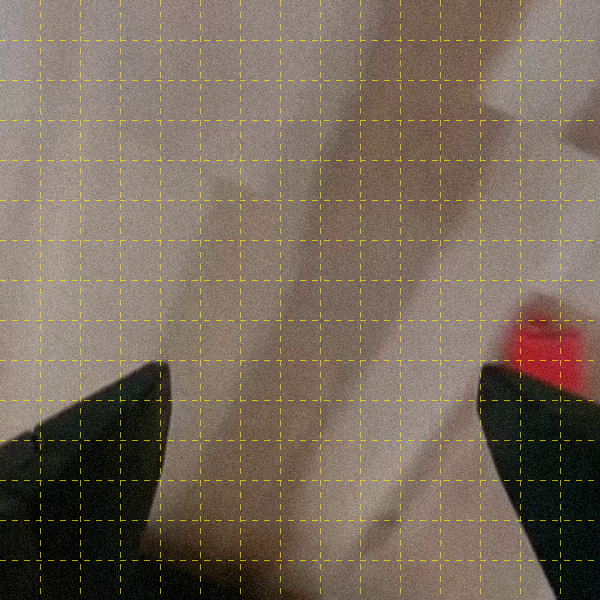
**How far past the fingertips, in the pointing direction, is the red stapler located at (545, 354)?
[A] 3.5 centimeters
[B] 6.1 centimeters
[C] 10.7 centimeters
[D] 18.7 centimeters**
B

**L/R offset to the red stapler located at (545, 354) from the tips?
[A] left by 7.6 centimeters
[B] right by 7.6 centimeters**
B

